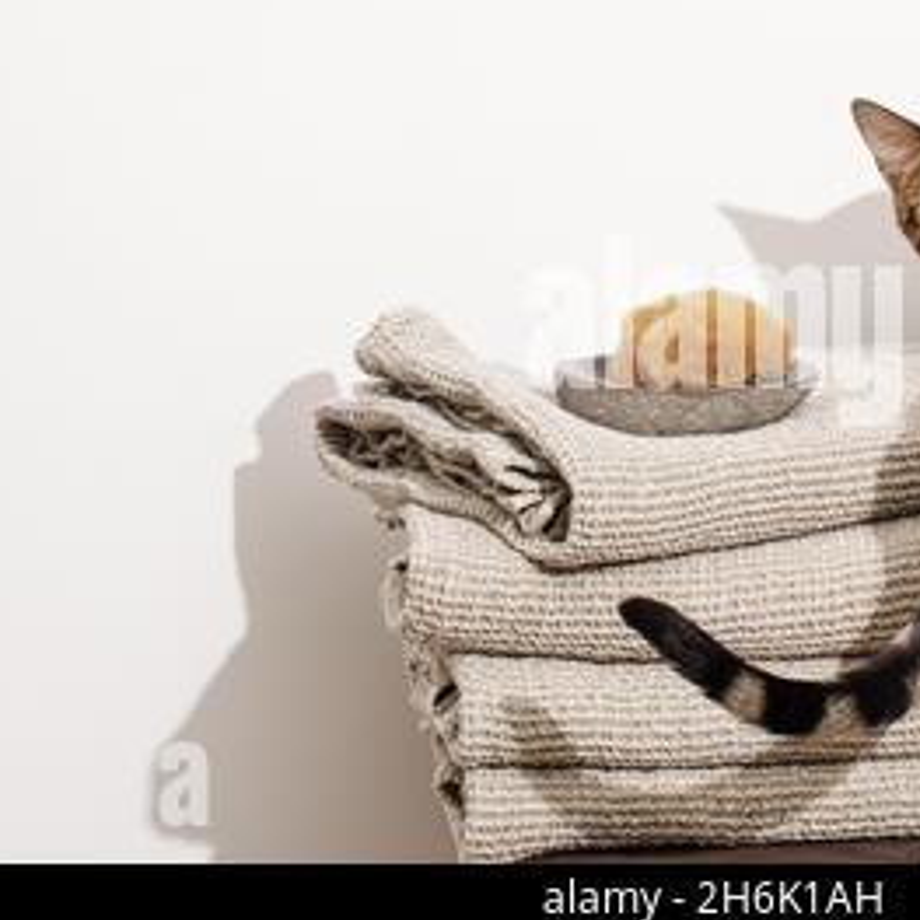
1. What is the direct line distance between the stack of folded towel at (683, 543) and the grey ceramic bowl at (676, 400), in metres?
0.10 meters
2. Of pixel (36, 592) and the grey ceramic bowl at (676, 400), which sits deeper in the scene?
Pixel (36, 592)
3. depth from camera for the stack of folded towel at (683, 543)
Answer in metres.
1.36 meters
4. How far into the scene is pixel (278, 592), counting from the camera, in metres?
1.71 meters
